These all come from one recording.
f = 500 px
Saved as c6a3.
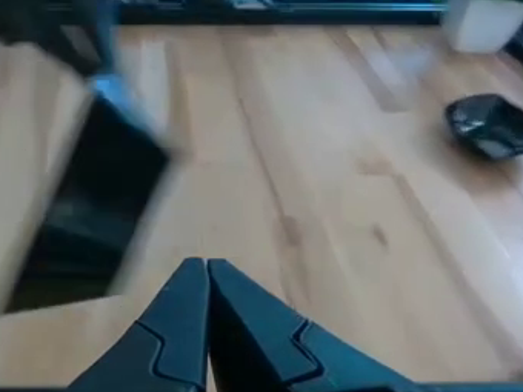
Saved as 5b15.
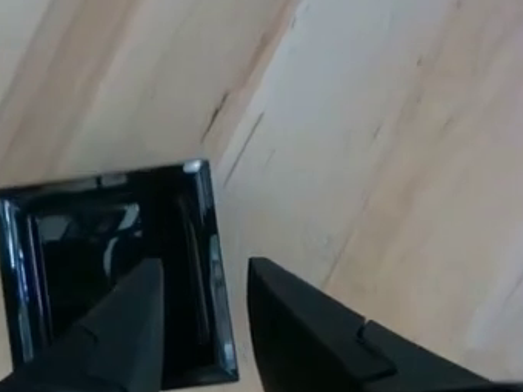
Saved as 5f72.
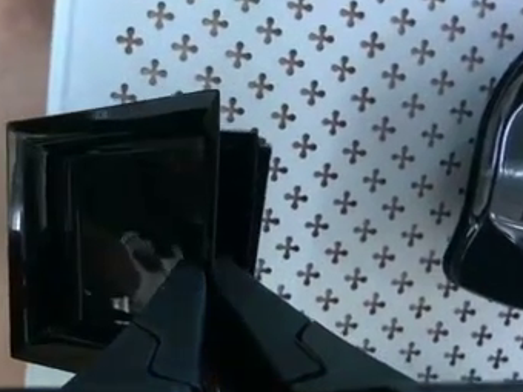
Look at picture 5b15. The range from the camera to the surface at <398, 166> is 16.3 centimeters.
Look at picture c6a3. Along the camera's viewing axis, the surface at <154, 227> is 36.8 centimeters out.
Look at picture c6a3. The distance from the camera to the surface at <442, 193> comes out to 44.9 centimeters.
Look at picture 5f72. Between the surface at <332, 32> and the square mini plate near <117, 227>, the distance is 8.5 centimeters.
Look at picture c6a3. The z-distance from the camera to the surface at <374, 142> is 49.1 centimeters.
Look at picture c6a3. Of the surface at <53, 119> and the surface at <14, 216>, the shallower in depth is the surface at <14, 216>.
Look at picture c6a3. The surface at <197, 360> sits 6.4 centimeters from the camera.
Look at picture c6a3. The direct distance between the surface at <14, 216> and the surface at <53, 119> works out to 13.1 centimeters.
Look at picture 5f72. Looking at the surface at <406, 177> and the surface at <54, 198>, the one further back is the surface at <406, 177>.
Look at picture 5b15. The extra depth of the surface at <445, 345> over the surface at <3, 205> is 3.2 centimeters.
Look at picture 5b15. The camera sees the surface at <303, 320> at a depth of 7.8 centimeters.
